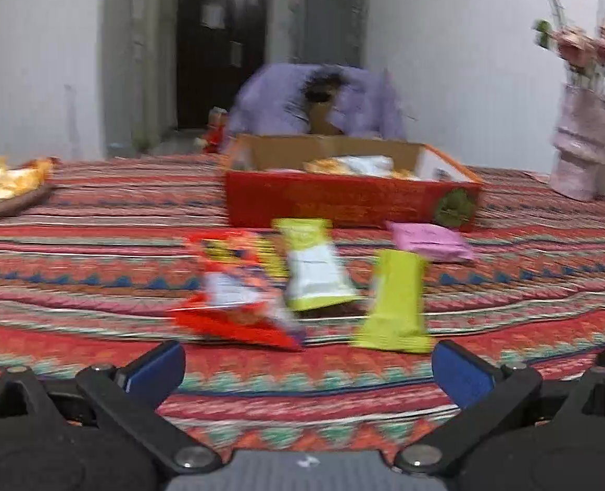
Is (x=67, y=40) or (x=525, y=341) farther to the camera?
(x=67, y=40)

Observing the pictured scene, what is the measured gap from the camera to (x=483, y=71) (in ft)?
4.062

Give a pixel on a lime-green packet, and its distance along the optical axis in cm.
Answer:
(394, 302), 30.6 cm

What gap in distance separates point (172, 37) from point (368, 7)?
267.7cm

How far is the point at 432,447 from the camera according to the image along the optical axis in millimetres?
61

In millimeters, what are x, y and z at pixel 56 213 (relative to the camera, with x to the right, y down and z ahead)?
(-361, -47, 489)

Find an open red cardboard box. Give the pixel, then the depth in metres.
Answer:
(350, 206), 0.460 metres

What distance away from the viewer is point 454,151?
152.2 centimetres

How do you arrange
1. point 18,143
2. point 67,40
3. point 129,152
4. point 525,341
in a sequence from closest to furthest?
point 525,341 → point 67,40 → point 18,143 → point 129,152

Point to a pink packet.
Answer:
[430,242]

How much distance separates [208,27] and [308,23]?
6.580 feet

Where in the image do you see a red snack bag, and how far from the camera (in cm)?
(235,297), 28.7 cm

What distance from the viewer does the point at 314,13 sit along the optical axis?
271.1cm

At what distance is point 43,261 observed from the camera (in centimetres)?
37.3

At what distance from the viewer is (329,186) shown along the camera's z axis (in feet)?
1.464

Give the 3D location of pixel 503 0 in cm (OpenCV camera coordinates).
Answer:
(69.4, -85.9, 102.5)

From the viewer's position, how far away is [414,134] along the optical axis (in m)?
1.942

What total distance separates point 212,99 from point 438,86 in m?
3.553

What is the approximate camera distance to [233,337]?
0.905 feet

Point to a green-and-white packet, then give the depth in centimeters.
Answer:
(316, 266), 35.7 centimeters

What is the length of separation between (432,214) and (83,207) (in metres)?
0.489

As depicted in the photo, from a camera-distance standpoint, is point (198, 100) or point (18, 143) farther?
point (198, 100)
